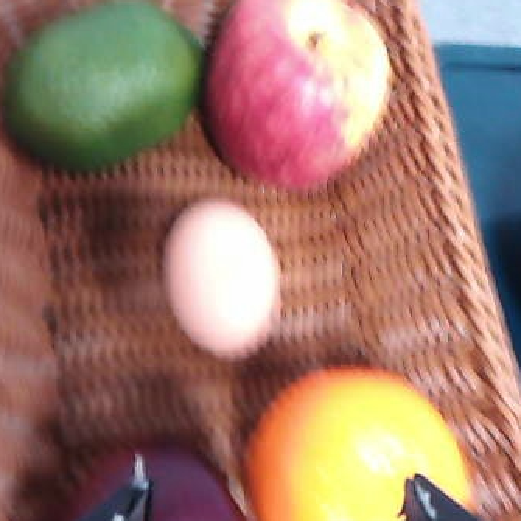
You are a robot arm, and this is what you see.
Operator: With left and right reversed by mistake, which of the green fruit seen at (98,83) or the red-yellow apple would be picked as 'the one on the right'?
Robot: The green fruit.
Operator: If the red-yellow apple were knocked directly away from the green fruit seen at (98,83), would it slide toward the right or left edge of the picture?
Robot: Right.
